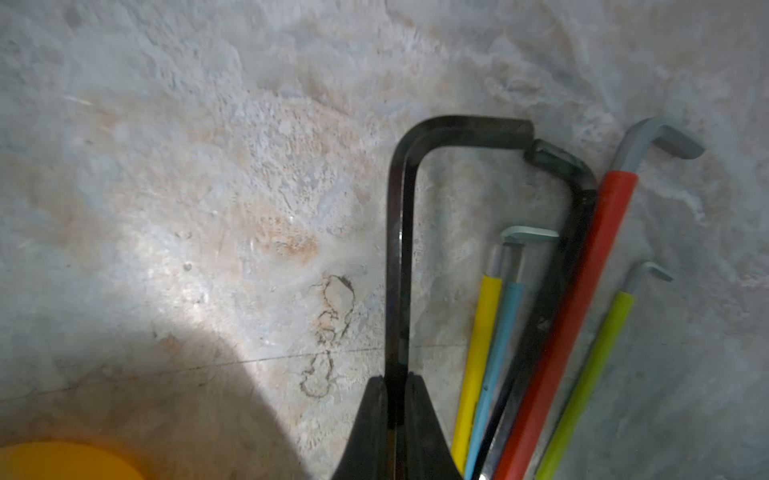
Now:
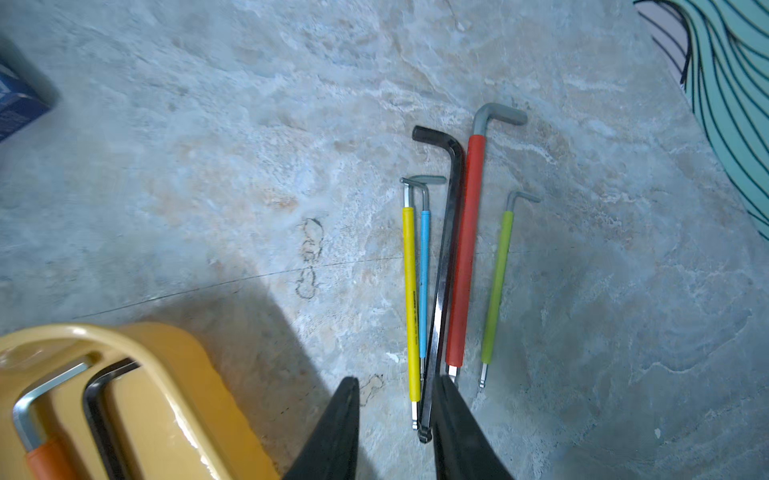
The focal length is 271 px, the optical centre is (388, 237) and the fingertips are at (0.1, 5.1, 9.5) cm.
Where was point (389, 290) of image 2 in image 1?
[437, 390]
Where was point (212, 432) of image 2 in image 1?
out of view
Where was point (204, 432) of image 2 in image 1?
out of view
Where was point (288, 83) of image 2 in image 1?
[325, 7]
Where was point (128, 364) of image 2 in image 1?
out of view
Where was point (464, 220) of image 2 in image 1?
[570, 303]
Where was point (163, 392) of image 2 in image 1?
out of view
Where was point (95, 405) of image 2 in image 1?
out of view
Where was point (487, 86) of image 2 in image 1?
[656, 81]
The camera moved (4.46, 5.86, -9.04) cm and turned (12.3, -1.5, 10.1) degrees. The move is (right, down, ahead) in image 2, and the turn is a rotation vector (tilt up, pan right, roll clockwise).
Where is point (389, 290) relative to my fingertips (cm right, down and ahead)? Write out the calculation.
Match in image 1: (437, 390)
Lens distortion: small
With the camera's turn undone = (437, 390) rotated by (-12.3, 1.5, -10.1) degrees = (489, 466)
Shift in y = 466 − 290 = 176 px
Pixels from centre = 466 − 237 = 229 px
Depth = (focal length × move down − pixels from centre × move ahead) ÷ shift = (271 × 5.86 − 229 × (-9.04)) ÷ 176 = (1588.06 − (-2070.16)) ÷ 176 = 3658.22 ÷ 176 = 20.8 cm
Right of the camera ≈ 0.0 cm
Down from the camera ≈ 3.8 cm
From the fingertips = (right, down, depth) − fingertips = (0.0, 3.8, 20.8) − (0.1, 5.1, 9.5) = (-0.1, -1.3, 11.3) cm
If I closed now, would that point be between the fingertips? no
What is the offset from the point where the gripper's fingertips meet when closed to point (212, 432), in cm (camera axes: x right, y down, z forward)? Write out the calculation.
Match in image 1: out of view, so can't triangulate
Estimated depth ≈ 13.0 cm
Right of the camera ≈ -8.5 cm
Down from the camera ≈ 8.8 cm
From the fingertips = (right, down, depth) − fingertips = (-8.5, 8.8, 13.0) − (0.1, 5.1, 9.5) = (-8.6, 3.7, 3.5) cm
If I closed now, would that point be between the fingertips? no
